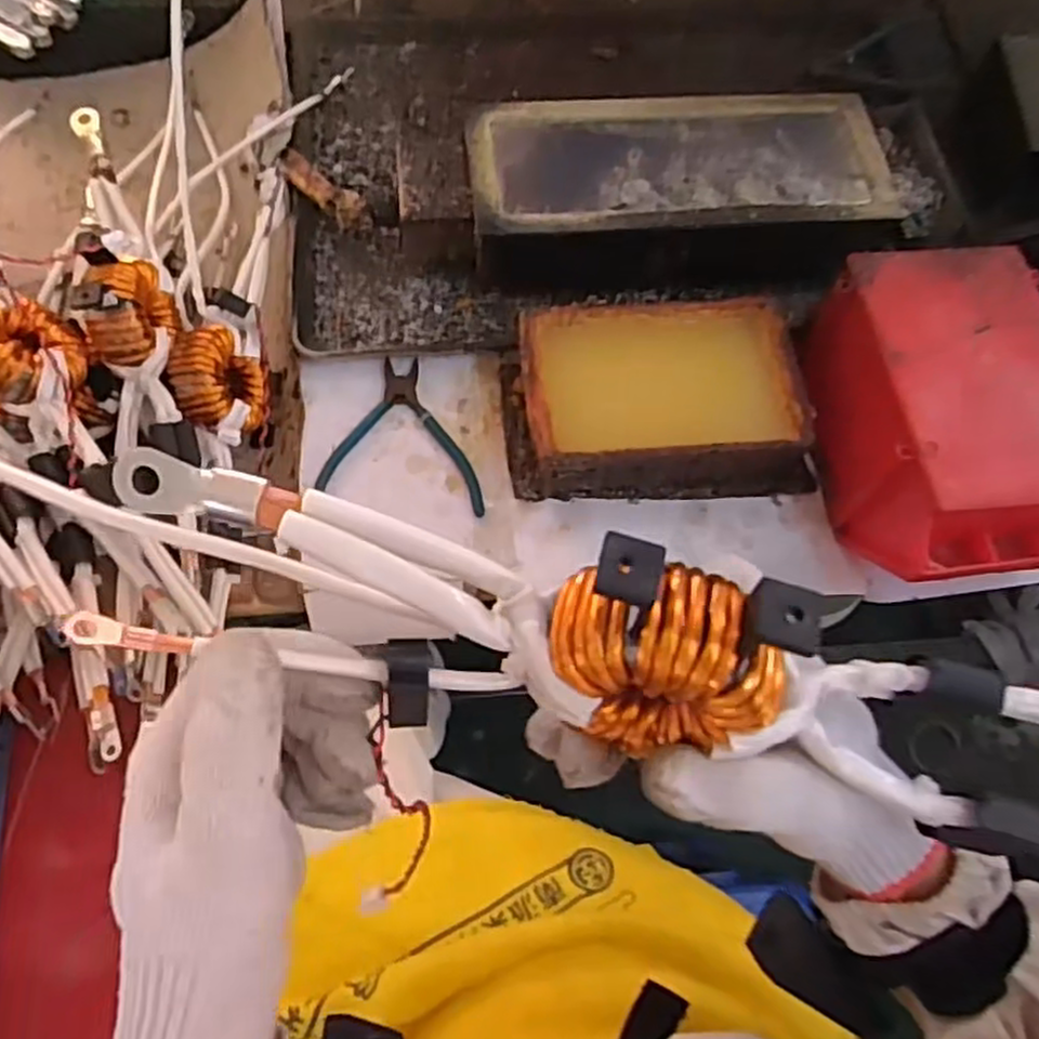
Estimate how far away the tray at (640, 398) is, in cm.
61.2
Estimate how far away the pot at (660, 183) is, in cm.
68.5
